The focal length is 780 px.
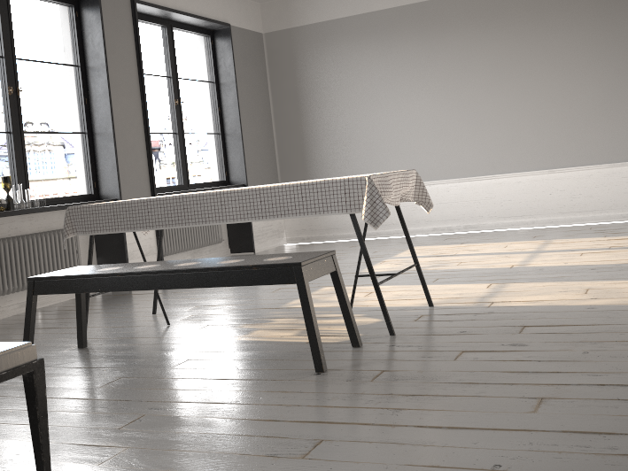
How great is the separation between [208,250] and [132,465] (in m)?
6.21

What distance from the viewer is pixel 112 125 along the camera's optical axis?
263 inches

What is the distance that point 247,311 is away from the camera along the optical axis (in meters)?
5.03

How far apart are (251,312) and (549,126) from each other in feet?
15.5

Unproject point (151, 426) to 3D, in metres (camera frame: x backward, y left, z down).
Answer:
(-2.81, 0.57, 0.67)

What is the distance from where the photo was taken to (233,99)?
28.8 ft

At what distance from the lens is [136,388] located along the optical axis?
3363 mm

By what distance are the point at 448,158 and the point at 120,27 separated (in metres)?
3.90

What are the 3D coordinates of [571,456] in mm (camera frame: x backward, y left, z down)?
(-2166, -682, 582)

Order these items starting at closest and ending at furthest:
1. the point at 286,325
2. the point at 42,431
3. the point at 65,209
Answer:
the point at 42,431
the point at 286,325
the point at 65,209

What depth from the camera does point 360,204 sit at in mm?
3808

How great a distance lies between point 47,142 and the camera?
162 feet

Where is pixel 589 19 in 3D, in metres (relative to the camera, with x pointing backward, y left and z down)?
(-8.03, -2.84, -2.23)

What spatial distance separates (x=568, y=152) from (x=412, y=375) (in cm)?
582

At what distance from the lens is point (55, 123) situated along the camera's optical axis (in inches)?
1968

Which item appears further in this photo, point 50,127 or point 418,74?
point 50,127

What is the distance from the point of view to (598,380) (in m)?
2.81

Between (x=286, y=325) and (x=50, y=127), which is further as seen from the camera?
(x=50, y=127)

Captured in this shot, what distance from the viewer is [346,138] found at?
30.3 ft

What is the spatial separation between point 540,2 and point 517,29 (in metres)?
0.36

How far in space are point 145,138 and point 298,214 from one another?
3633 mm

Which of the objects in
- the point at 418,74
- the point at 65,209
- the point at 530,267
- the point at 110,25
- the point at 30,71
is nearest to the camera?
the point at 530,267

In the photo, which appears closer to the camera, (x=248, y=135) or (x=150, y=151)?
(x=150, y=151)
